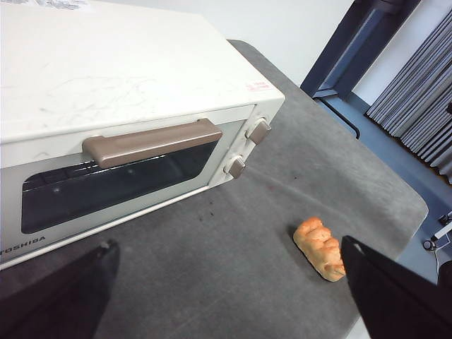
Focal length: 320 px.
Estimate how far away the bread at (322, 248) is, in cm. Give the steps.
Physical size ≈ 5.8 cm
Edges: (308, 260), (336, 238)
Apparent size = √((336 − 308)² + (260 − 238)²) = 36 px
Distance from the camera = focal length × physical size ÷ apparent size = 320 × 5.8 ÷ 36 = 51.6 cm
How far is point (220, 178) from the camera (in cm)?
50.9
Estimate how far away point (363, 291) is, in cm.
10.4
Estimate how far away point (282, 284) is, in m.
0.476
